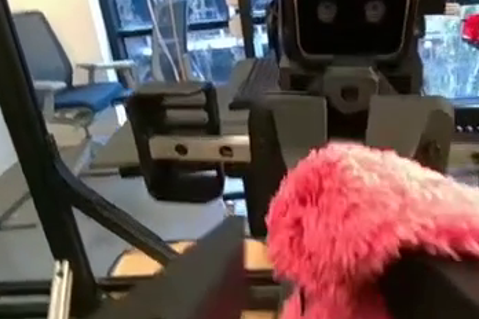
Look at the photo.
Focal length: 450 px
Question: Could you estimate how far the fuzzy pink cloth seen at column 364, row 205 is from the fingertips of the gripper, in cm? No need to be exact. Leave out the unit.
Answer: 2

